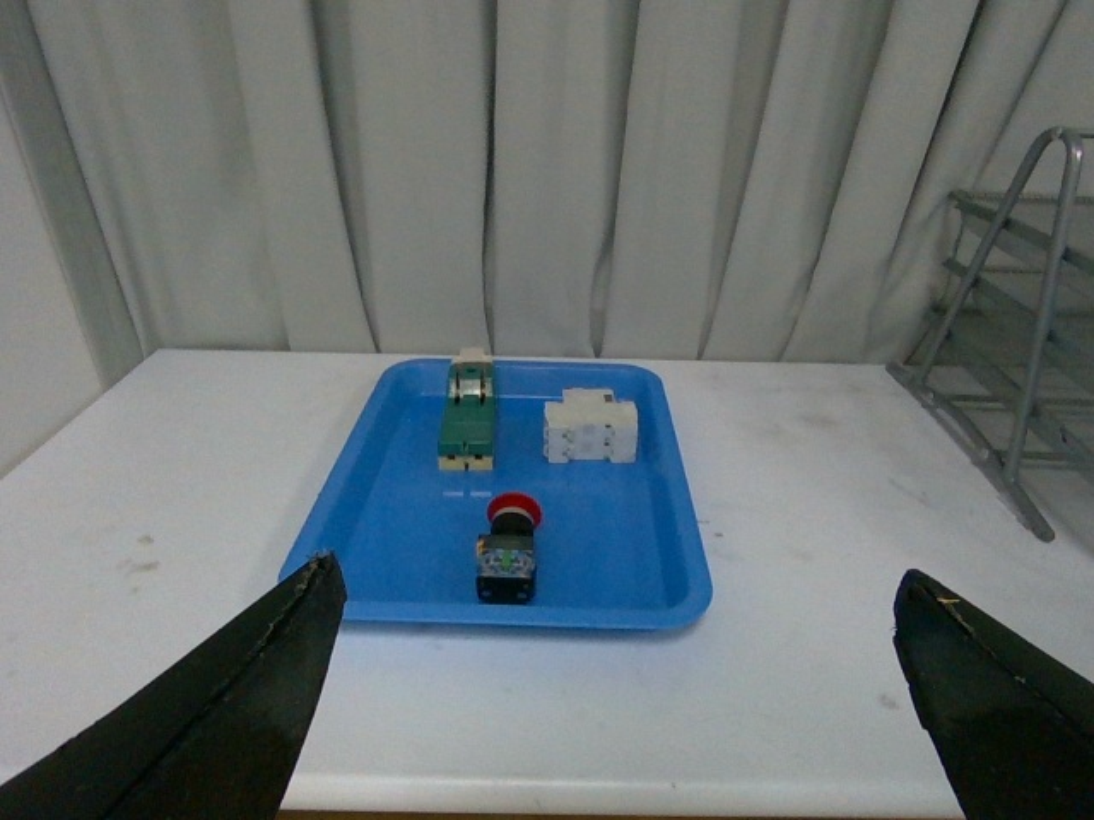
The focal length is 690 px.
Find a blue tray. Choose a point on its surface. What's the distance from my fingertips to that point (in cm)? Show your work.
Where the fingertips would meet: pixel (606, 563), depth ~ 10.2 cm
Blue tray: pixel (621, 559), depth ~ 47.6 cm
Forward = object depth - fingertip depth = 47.6 - 10.2 = 37.4 cm
Right of the fingertips ~ 4.3 cm
Down from the fingertips ~ 7.6 cm
Total distance = sqrt(forward**2 + right**2 + down**2) = sqrt(37.4**2 + 4.3**2 + 7.6**2) = 38.4 cm
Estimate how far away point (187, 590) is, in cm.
44.6
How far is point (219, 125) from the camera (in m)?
0.596
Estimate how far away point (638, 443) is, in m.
0.608
